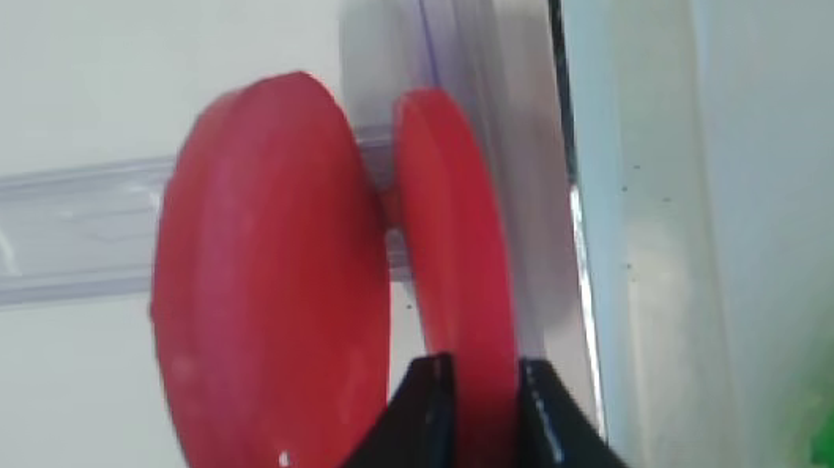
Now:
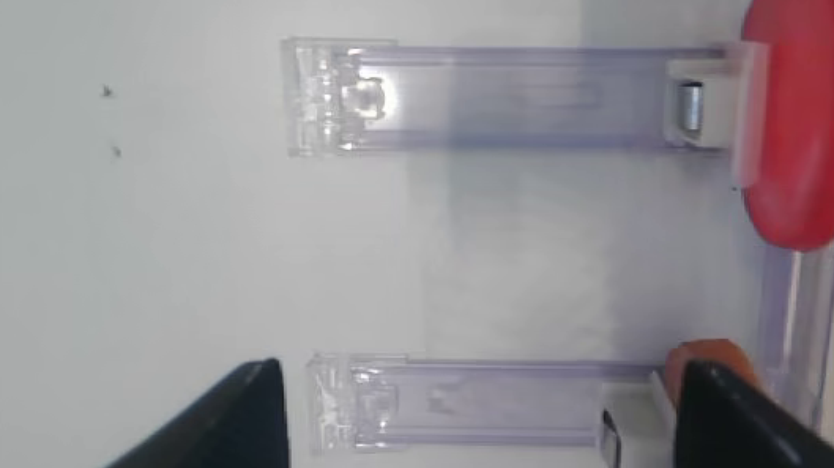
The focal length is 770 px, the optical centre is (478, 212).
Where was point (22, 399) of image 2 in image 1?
out of view
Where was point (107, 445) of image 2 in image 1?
out of view
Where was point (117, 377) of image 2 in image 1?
out of view
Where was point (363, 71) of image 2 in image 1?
out of view
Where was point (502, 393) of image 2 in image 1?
out of view
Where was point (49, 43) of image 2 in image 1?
out of view
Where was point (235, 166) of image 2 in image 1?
out of view
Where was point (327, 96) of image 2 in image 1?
out of view
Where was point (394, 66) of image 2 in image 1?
out of view
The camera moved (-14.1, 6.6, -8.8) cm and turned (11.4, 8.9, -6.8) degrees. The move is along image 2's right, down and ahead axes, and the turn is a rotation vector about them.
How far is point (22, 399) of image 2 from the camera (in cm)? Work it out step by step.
Match in image 1: out of view, so can't triangulate
Depth ≈ 29.2 cm
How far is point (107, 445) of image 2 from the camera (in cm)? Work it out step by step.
Match in image 1: out of view, so can't triangulate
Depth ≈ 29.7 cm
